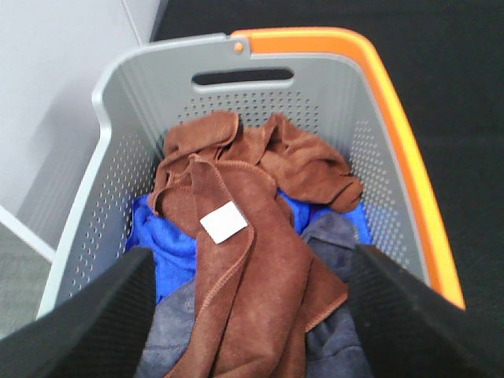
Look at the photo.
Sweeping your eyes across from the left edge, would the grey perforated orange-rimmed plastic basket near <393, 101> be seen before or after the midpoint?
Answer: after
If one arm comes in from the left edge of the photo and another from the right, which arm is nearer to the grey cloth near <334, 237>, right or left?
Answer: right
